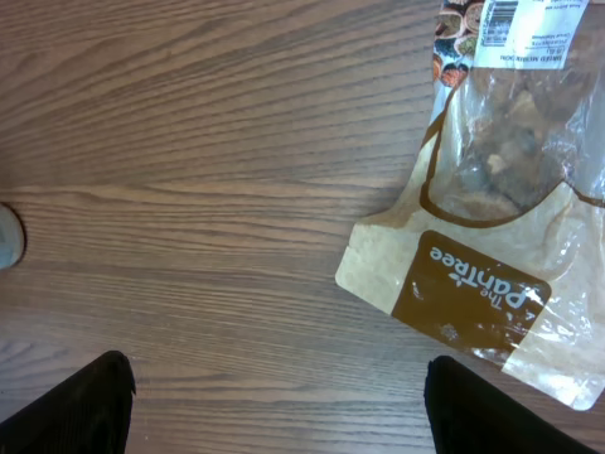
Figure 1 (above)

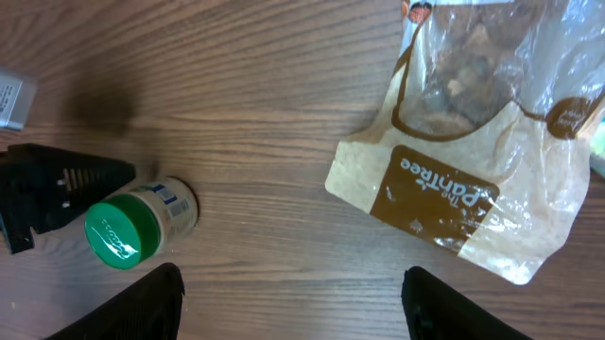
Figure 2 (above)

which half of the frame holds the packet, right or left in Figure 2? right
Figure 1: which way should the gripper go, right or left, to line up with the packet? right
